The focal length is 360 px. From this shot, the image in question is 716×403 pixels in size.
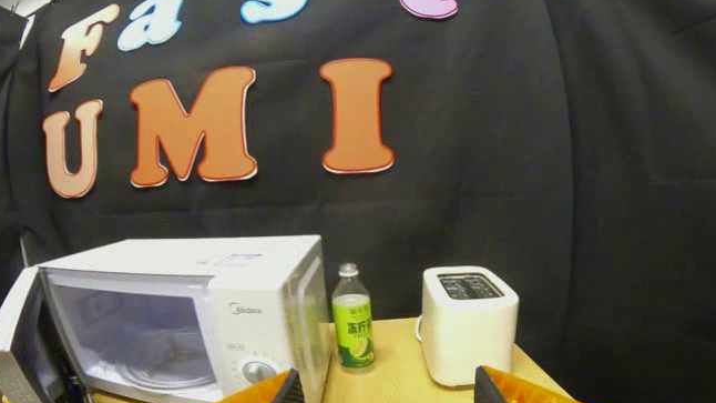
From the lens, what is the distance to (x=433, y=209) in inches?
32.08

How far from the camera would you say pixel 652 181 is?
573mm

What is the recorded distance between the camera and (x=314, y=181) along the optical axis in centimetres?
82.3

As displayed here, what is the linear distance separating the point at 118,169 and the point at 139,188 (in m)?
0.099

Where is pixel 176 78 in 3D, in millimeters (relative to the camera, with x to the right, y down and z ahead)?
(-481, -368, 799)

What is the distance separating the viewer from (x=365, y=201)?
0.824m

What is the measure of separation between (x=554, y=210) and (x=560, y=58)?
492mm

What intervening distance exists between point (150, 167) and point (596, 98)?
1158 millimetres

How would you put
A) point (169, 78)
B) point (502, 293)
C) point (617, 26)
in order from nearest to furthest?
1. point (502, 293)
2. point (617, 26)
3. point (169, 78)

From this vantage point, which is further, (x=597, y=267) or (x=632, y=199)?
(x=597, y=267)

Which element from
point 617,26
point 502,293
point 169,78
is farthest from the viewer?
point 169,78

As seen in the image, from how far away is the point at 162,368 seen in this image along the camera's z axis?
45.3 centimetres

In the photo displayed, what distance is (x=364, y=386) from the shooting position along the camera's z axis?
481 mm

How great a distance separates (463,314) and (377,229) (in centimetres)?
40.3

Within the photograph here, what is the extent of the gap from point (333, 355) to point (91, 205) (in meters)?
0.843

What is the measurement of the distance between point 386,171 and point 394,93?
21.5 cm

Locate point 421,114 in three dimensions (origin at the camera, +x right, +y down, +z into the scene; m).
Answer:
(0.149, -0.236, 0.817)

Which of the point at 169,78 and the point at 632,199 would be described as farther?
the point at 169,78

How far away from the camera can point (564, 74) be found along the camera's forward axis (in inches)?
32.07

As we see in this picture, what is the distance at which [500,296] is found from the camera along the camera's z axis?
17.92 inches

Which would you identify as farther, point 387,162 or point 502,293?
point 387,162

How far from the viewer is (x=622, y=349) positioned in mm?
598

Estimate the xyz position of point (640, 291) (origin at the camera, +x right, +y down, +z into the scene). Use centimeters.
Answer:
(62.5, 22.2, 58.5)
